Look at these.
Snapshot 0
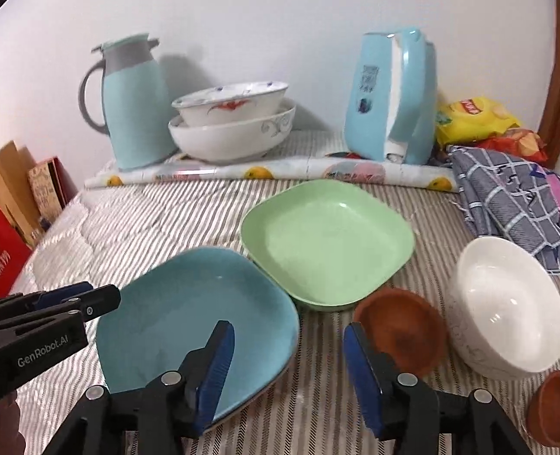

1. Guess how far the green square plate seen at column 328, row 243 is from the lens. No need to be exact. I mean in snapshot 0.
Estimated at 27 cm.
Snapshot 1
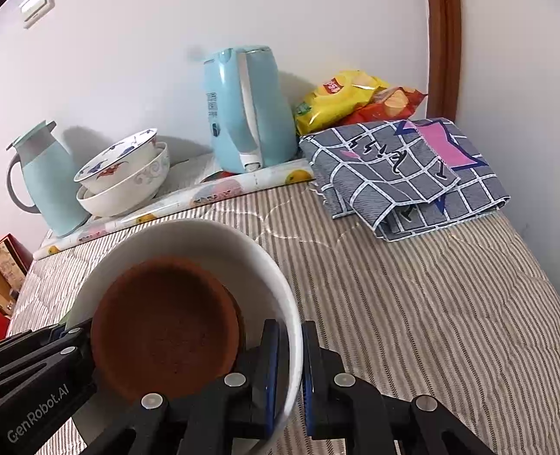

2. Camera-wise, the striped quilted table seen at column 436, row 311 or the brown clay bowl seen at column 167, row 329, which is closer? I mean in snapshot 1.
The brown clay bowl, it seems.
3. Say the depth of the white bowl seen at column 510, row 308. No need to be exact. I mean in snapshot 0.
That's 17 cm.
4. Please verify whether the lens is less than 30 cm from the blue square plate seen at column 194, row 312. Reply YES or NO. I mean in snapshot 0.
YES
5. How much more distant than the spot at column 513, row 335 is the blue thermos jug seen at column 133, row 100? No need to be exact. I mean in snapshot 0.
I'd say 19 cm.
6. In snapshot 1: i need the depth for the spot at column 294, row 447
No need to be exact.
The camera is 16 cm from the spot at column 294, row 447.
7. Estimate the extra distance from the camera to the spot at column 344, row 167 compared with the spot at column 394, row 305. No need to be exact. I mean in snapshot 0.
Around 15 cm deeper.
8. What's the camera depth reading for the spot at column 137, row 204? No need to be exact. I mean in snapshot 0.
That's 35 cm.
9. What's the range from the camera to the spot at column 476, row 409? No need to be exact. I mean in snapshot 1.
Its depth is about 14 cm.
